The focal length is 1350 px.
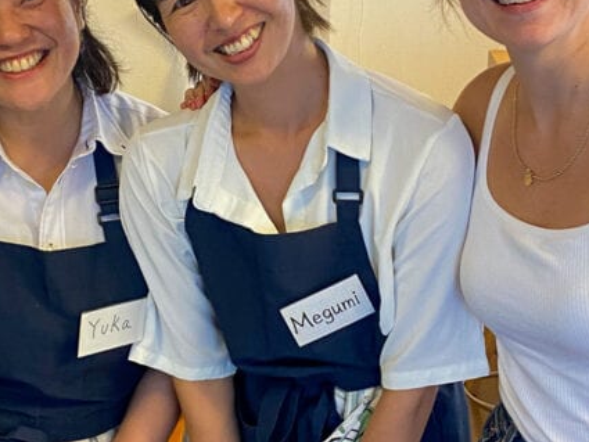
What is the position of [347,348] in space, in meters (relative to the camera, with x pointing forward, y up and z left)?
(1.53, -0.14, -0.06)

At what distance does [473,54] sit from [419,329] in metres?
3.70

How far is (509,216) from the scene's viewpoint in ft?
4.68

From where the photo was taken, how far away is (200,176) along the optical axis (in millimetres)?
1520

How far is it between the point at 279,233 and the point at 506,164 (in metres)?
0.26

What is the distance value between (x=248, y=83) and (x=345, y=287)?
0.81 feet

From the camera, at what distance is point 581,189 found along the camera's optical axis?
1381mm

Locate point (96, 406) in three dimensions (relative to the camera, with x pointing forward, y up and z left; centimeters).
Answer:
(165, -23, 24)

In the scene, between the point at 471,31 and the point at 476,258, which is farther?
the point at 471,31

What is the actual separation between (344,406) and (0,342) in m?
0.41

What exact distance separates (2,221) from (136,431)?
0.31 m

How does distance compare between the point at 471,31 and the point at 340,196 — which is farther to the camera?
the point at 471,31

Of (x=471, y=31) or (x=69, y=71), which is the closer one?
(x=69, y=71)

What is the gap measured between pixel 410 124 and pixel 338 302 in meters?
0.21

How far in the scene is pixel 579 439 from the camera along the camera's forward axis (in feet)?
4.59

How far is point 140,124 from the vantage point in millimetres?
1701

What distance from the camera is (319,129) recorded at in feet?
5.00

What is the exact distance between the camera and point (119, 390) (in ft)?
5.44

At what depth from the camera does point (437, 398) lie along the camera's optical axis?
5.48 feet

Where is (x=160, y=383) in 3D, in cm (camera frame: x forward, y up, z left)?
(168, -20, 17)

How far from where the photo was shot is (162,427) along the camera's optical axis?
169 cm
